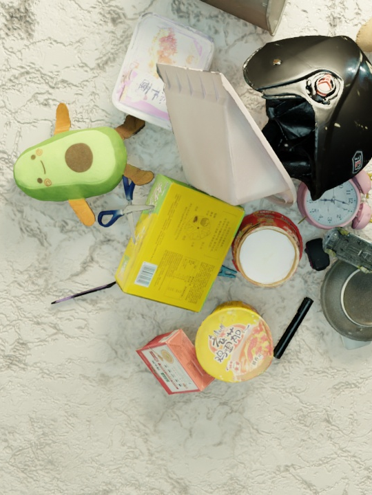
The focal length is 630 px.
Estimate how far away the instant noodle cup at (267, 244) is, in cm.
112.8
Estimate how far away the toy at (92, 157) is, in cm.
108.7
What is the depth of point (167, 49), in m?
1.061
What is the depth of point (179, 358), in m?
1.151
